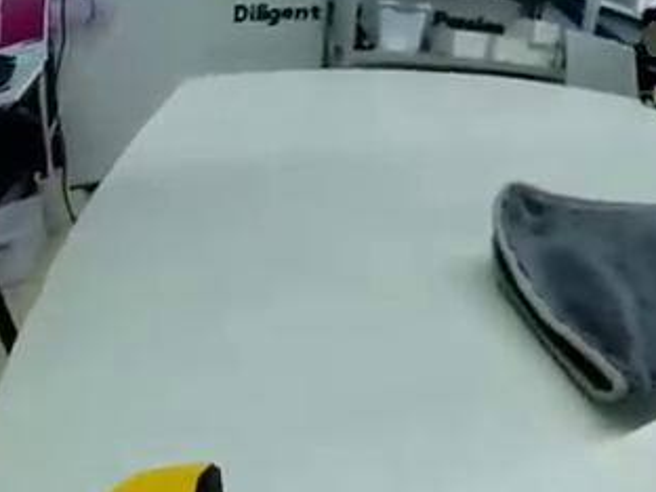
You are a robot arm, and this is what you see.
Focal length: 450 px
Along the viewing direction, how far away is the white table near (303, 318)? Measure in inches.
Close to 8.9 inches.
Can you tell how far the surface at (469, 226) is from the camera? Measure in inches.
I'd estimate 12.4 inches.
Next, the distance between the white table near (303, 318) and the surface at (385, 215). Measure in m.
Looks like 0.131 metres.
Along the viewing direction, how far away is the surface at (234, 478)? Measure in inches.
Depth: 5.7 inches.
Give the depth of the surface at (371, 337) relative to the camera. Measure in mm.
211 millimetres or so.
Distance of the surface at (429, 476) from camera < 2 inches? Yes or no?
no
